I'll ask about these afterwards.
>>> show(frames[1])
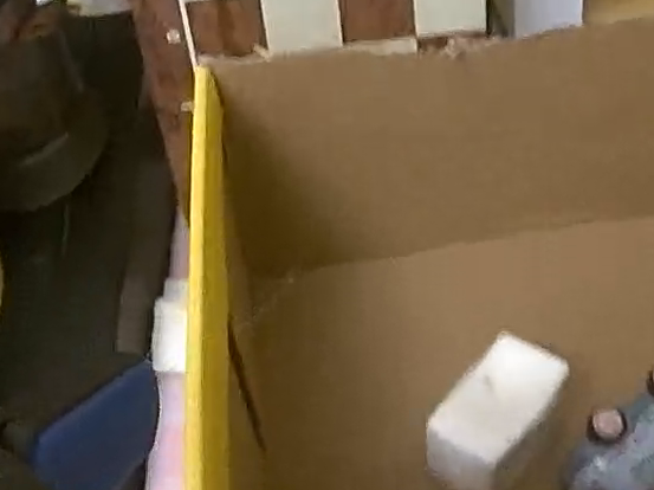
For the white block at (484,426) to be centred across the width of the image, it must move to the left.
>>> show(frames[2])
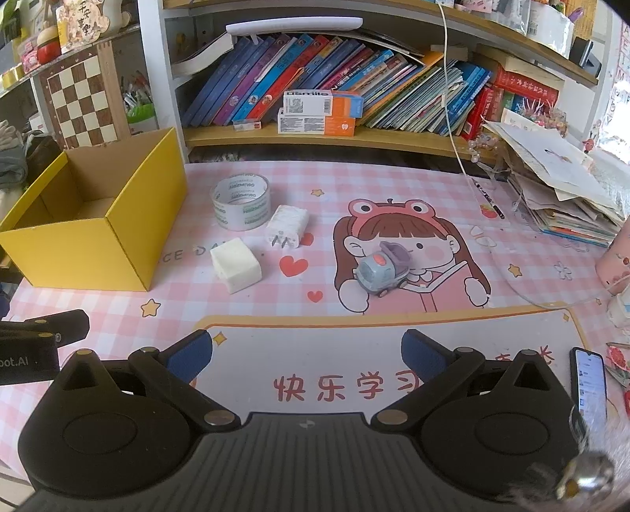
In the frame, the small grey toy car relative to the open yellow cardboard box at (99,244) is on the right.
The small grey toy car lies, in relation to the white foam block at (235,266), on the right side of it in the image.
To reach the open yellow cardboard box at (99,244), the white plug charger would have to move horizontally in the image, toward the left.
